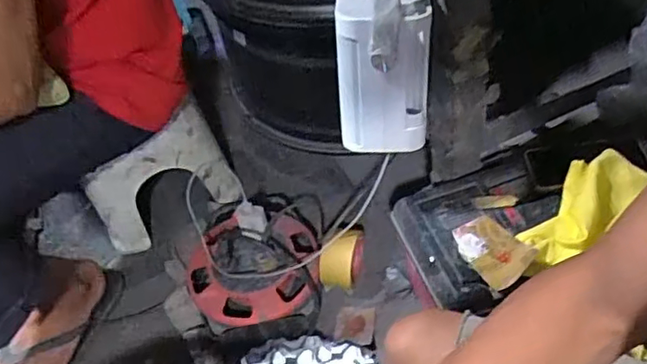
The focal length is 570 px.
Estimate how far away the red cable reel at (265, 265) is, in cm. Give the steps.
Opposite edges: (186, 266), (319, 267)
True size ≈ 21.0 cm
Apparent size = sqrt((319 - 186)^2 + (267 - 266)^2) = 133 px
Distance from the camera = focal length * true size / apparent size = 570 * 21.0 / 133 = 90.0 cm
